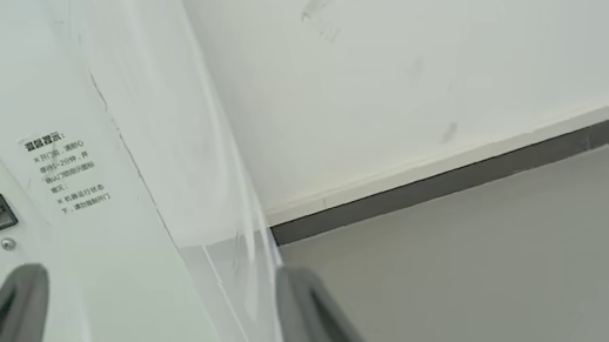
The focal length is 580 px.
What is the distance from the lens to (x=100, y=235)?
0.313 meters

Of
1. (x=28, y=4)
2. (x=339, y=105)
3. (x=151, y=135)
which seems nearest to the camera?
(x=28, y=4)

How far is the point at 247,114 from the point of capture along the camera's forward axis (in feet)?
3.091

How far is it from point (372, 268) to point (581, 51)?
1.365 ft

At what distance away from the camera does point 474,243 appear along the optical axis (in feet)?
3.042

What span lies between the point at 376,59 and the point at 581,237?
36.9cm

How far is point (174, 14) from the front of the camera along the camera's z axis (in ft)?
2.078

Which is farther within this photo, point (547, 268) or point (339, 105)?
point (339, 105)

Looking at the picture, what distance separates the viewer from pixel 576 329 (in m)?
0.749

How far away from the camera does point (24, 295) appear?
0.089 m

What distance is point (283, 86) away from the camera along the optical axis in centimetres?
92.7

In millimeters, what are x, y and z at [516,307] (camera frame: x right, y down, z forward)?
(261, 175, 802)

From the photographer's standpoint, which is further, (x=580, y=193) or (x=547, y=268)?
(x=580, y=193)

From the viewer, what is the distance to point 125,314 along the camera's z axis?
1.120 feet

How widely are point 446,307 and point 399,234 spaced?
187 millimetres

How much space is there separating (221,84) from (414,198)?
1.227 feet

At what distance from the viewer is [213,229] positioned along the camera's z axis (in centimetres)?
45.4

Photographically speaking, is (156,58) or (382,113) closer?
(156,58)

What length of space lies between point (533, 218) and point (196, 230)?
67.8 centimetres

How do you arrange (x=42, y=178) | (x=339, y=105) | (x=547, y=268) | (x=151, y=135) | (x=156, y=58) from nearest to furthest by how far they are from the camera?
(x=42, y=178) → (x=151, y=135) → (x=156, y=58) → (x=547, y=268) → (x=339, y=105)

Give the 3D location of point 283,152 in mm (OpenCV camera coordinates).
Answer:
(-37, -31, 979)

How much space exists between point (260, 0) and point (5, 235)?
0.618 m

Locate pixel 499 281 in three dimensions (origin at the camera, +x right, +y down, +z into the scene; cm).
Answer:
(25.3, 15.0, 84.8)
